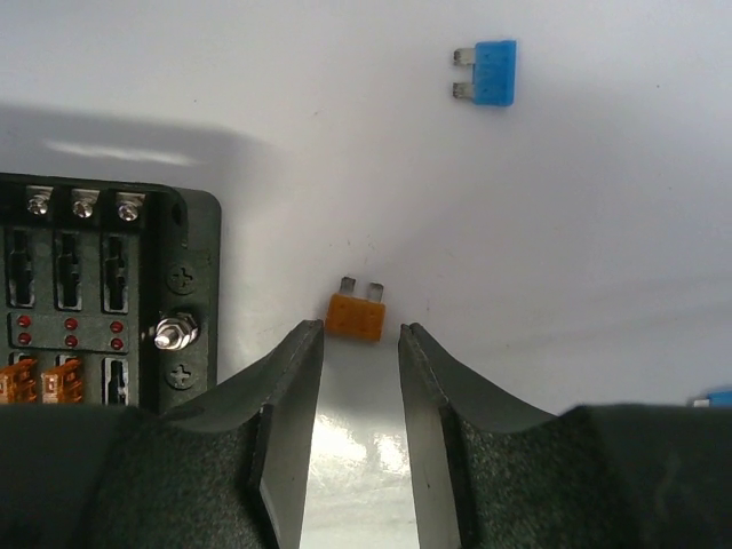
1. The gripper must shift which way to line up with the loose blue fuse at (492,57), left or right?
right
2. Please say distance from gripper finger tip until the loose orange fuse at (356,316). In centimeters, please.
0.5 centimetres
3. What is the depth gap between the gripper fingertips and the loose blue fuse at (492,57), along the approach direction only, in centimeters?
5.8 centimetres
